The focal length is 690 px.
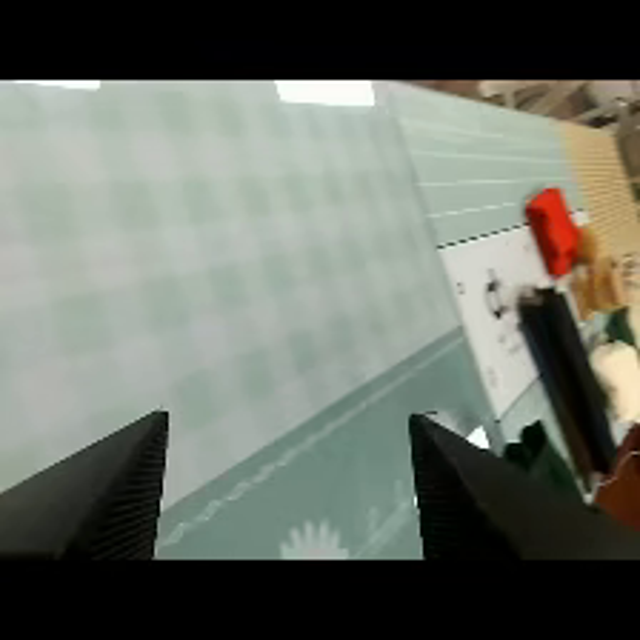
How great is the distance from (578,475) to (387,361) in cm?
59.2

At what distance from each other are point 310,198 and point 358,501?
1.030ft

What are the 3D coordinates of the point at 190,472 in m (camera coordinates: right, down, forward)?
(-0.077, 0.101, 0.490)

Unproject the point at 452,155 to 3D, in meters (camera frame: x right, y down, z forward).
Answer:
(0.250, -0.285, 1.113)

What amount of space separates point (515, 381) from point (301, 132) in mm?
542

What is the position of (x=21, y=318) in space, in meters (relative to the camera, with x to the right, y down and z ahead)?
(-0.169, -0.008, 0.418)

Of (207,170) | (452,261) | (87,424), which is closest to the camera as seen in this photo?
(87,424)

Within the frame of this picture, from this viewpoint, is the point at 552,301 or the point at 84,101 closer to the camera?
the point at 84,101

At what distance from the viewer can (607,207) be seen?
209.3 cm

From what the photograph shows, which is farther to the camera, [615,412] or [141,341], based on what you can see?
[615,412]

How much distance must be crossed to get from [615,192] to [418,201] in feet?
5.294

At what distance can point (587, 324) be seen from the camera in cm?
146.7

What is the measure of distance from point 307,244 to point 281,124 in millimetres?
134

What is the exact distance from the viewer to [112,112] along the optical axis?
526 mm

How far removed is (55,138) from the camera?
1.559ft

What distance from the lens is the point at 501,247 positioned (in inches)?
47.04

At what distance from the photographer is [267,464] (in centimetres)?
55.7

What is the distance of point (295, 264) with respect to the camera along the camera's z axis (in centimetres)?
66.9

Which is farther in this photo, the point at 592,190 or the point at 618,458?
the point at 592,190

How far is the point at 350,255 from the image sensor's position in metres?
0.759

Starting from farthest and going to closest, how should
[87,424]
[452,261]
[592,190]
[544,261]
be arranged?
[592,190] > [544,261] > [452,261] > [87,424]

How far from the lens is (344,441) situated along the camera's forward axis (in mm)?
652

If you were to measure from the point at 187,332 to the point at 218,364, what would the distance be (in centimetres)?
3.8
